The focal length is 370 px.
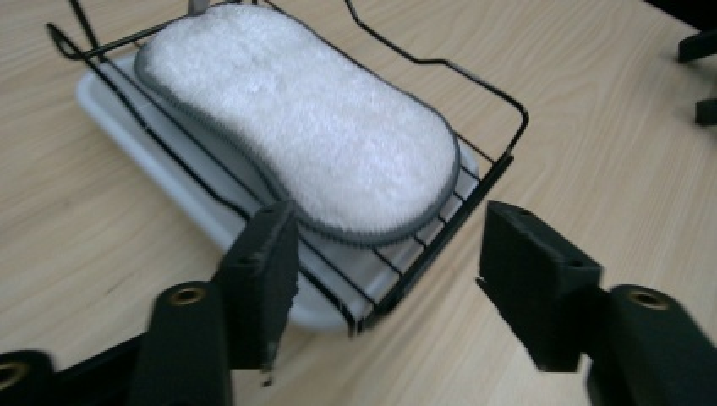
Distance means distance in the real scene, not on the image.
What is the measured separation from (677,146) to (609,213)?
0.122 metres

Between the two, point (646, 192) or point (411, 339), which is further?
point (646, 192)

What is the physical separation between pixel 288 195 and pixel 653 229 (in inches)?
9.64

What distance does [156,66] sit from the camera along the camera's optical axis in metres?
0.169

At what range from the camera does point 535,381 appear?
0.571 feet

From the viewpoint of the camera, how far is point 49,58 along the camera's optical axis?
22.2 centimetres

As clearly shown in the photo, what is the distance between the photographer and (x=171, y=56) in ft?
0.558

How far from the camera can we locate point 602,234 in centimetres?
23.1

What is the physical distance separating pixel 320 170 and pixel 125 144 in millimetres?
94

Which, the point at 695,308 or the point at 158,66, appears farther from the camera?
the point at 695,308

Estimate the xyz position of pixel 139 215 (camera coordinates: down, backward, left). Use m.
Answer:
(0.007, -0.179, 0.107)

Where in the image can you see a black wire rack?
(498, 170)

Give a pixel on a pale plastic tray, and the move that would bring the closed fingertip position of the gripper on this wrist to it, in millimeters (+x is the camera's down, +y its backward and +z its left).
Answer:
[109,105], offset (-53, -63, 131)

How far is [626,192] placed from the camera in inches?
10.09

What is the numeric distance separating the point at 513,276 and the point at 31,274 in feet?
0.627

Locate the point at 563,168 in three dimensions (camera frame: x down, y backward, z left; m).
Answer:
(-0.024, -0.256, -0.146)

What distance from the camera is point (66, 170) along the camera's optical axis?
185 mm

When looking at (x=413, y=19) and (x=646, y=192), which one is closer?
(x=646, y=192)

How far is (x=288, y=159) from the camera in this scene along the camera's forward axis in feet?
0.495
